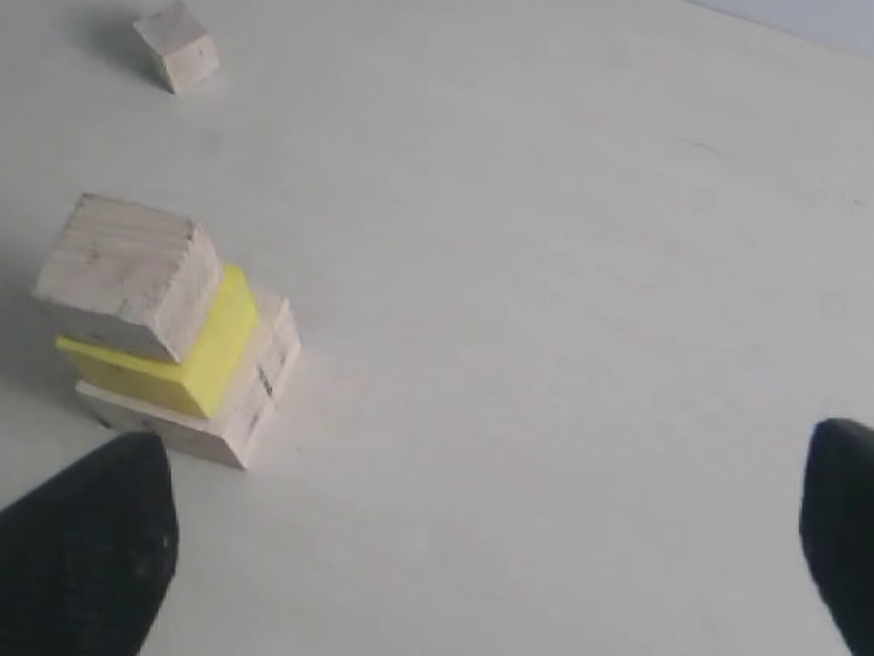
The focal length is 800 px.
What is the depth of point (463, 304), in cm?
52.9
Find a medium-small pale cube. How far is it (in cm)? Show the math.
Position in the image: (181, 46)
Edge pixels: (153, 59), (206, 31)
Span in the image = sqrt((206 - 153)**2 + (59 - 31)**2) = 60 px
Physical span ~ 4.1 cm
Depth = focal length * physical span / span in the image = 800 * 4.1 / 60 = 54.7 cm
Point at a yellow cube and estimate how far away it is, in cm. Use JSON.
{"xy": [189, 389], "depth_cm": 36.0}
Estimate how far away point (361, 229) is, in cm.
55.0
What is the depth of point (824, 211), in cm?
58.7
